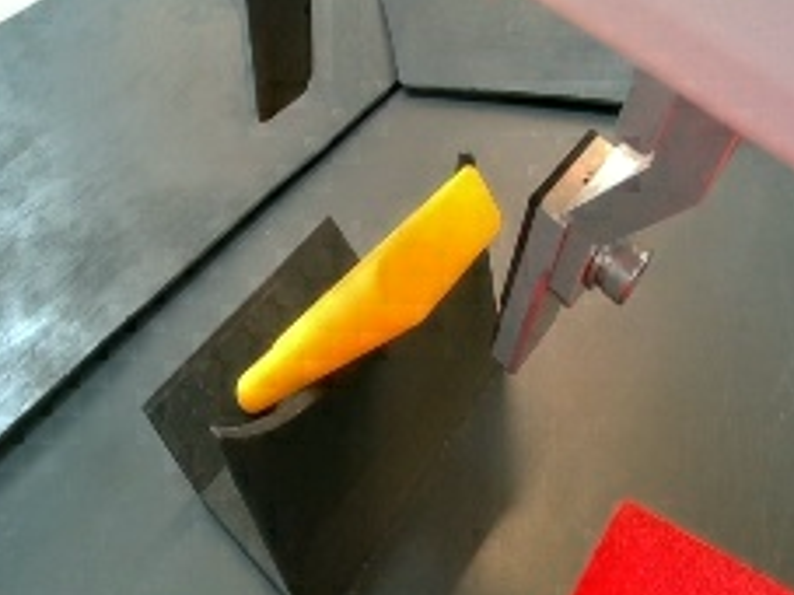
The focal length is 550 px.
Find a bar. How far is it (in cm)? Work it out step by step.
Location: (369, 313)
Opposite edges: (347, 275), (402, 334)
Apparent size = sqrt((402 - 347)**2 + (334 - 275)**2) = 81 px
Real size ~ 1.9 cm
Depth = focal length * real size / apparent size = 550 * 1.9 / 81 = 12.9 cm
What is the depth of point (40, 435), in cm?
32.6
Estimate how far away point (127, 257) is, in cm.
36.9
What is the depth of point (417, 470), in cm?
21.5
